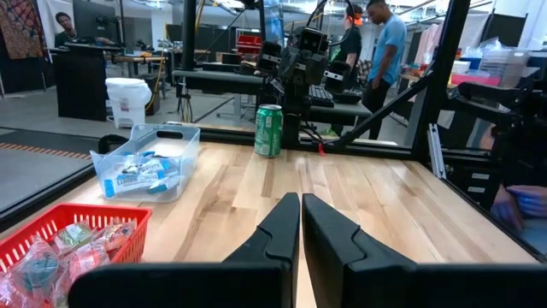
Determine whether the green can at (268, 132) is narrower than 5.2 inches. Answer in JSON. -> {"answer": true}
The green can at (268, 132) — how long is it in inches? Answer in JSON. -> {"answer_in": 5}
Depth to the basket at (65, 214), please. In inches, please. Answer in JSON. -> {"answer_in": 12}
How far is the green can at (268, 132) from where the picture was taken in inches? Answer in JSON. -> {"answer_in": 25}
